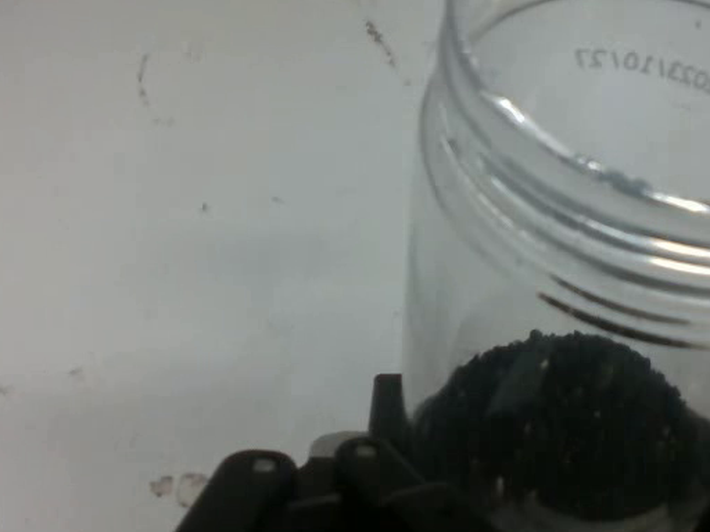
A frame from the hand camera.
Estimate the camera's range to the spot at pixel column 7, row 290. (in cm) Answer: Somewhere near 33.2 centimetres.
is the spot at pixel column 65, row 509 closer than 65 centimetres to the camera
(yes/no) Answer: Yes.
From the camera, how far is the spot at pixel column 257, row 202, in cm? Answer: Its depth is about 35.5 centimetres.
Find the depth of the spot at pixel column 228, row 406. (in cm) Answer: The depth is 29.4 centimetres.
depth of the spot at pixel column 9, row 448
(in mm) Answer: Approximately 289 millimetres.
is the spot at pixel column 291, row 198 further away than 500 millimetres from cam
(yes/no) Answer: No.
